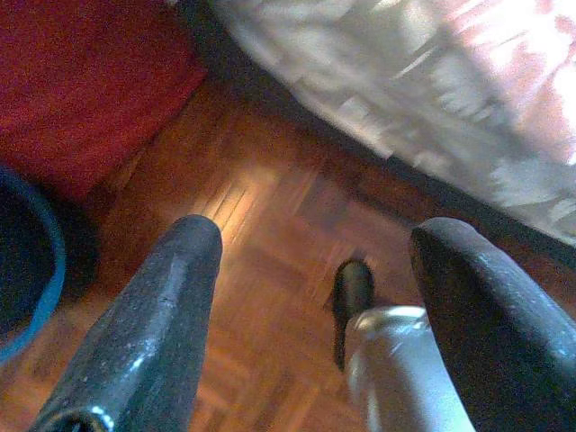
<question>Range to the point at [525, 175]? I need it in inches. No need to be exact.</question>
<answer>13 in.</answer>
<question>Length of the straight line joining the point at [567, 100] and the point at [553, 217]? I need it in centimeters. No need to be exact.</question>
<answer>20 cm.</answer>
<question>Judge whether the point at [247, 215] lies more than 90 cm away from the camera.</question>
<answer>No.</answer>
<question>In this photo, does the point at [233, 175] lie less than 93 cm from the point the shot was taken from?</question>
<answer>Yes.</answer>
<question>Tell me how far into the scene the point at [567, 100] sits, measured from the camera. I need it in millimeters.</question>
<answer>235 mm.</answer>
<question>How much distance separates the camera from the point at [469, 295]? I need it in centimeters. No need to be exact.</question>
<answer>7 cm.</answer>
